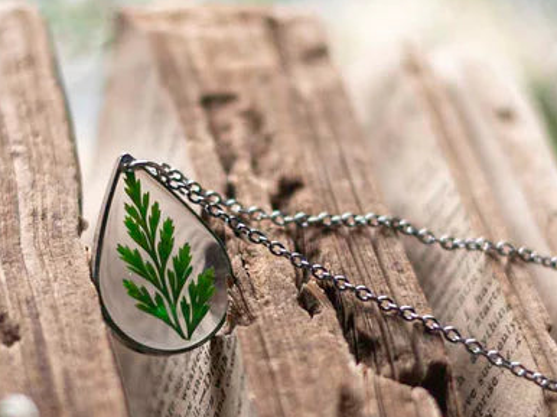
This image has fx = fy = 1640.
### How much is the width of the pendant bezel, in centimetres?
2.1cm.

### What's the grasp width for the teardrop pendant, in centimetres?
2.0cm.

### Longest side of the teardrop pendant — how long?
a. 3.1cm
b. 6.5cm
a. 3.1cm

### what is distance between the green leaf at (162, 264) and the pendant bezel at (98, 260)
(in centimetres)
1.0cm.

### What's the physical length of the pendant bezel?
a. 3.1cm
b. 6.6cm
a. 3.1cm

